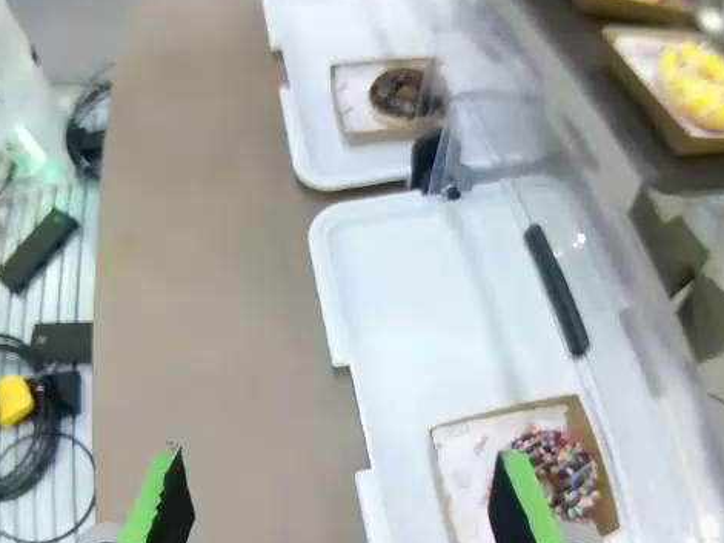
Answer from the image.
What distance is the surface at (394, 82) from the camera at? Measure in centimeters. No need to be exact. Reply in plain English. The surface at (394, 82) lies at roughly 69 centimeters from the camera.
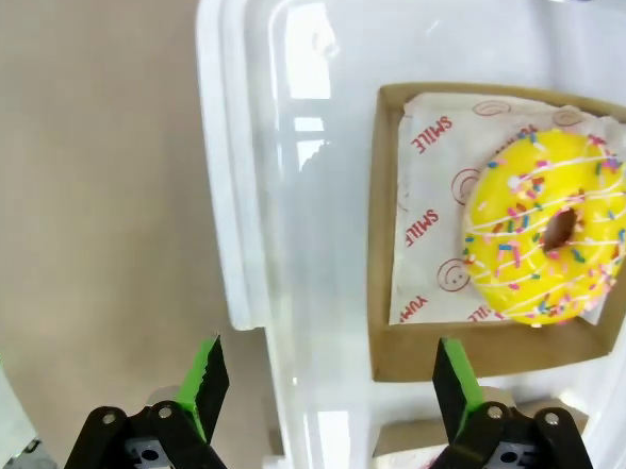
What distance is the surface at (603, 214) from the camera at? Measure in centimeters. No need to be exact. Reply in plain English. The surface at (603, 214) lies at roughly 14 centimeters from the camera.
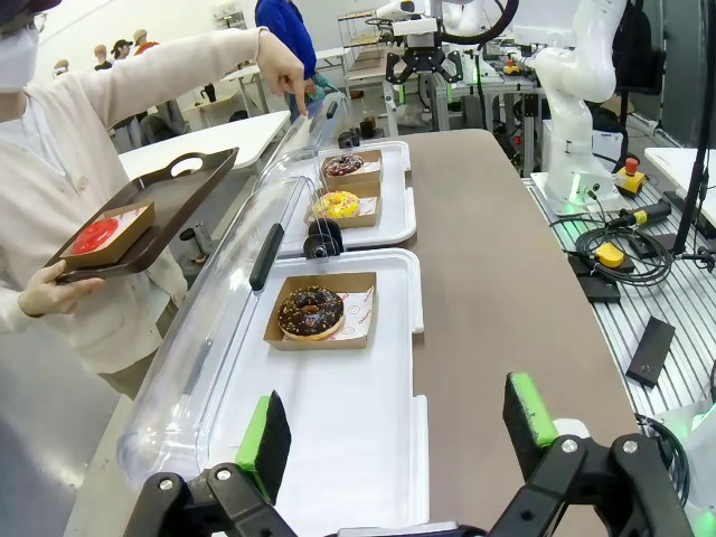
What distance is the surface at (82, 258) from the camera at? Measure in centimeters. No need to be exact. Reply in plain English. The surface at (82, 258) lies at roughly 43 centimeters from the camera.
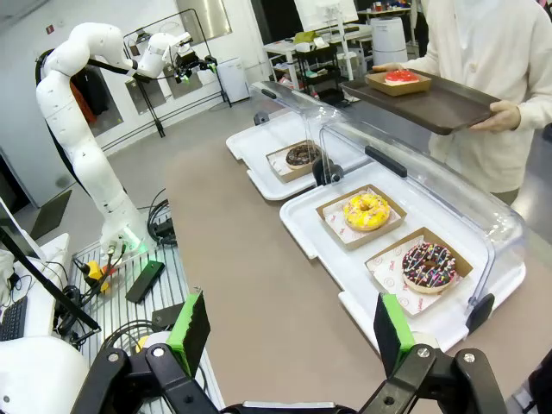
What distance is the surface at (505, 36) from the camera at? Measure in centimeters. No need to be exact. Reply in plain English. The surface at (505, 36) lies at roughly 44 centimeters from the camera.
